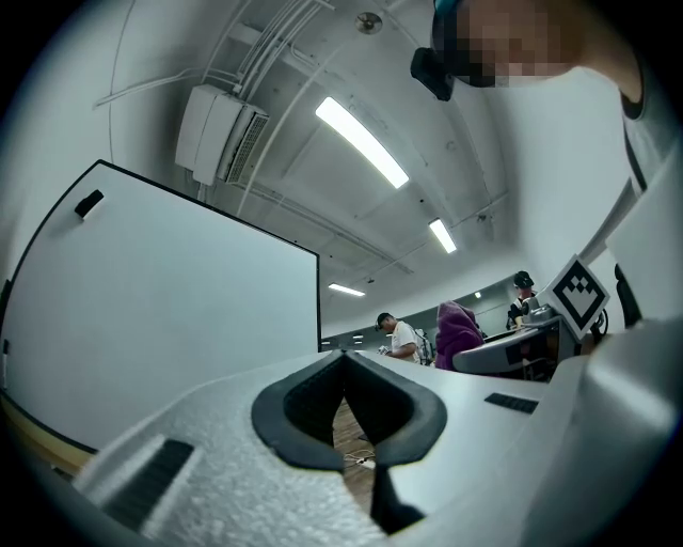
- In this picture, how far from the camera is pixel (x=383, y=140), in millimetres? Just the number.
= 1620
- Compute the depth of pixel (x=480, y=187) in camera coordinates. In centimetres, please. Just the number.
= 212.7
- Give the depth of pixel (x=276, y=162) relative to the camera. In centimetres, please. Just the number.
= 191.0
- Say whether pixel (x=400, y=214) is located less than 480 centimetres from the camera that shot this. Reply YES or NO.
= YES.
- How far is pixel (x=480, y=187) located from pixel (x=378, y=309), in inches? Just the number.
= 170.0
